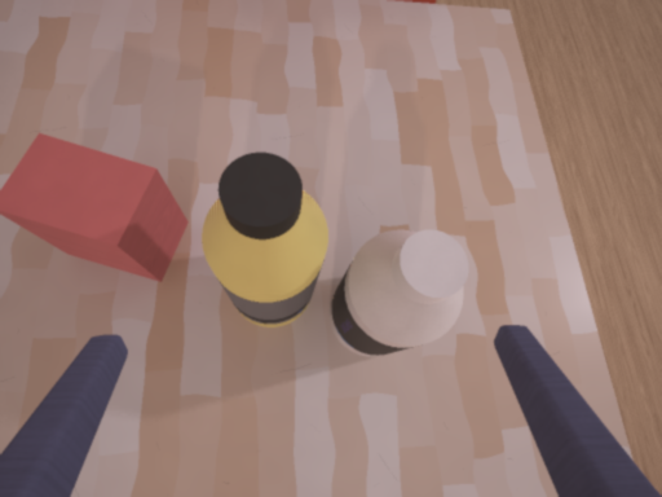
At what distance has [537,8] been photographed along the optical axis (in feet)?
5.34

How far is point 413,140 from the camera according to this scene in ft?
1.09

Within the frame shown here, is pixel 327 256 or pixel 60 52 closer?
pixel 327 256

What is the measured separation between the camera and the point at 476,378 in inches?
10.67

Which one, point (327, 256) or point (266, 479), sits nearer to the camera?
point (266, 479)

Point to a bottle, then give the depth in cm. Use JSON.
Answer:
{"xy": [265, 256], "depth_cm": 15.4}

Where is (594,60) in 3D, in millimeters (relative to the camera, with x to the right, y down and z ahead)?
(1081, -773, 1562)

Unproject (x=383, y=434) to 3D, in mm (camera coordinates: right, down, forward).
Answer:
(35, 123, 252)

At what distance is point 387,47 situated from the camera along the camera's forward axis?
1.199ft

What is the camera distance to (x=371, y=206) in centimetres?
30.7

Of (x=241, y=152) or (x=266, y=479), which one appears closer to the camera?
(x=266, y=479)

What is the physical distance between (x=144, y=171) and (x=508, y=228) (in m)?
0.27

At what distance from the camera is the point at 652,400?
3.659 feet

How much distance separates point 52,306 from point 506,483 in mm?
323

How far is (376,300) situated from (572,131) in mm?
1591

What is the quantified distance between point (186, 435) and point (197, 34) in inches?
12.97

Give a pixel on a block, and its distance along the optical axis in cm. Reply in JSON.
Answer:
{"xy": [95, 206], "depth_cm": 20.2}

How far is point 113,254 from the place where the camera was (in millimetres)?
220

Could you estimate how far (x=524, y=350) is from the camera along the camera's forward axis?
8.9 centimetres
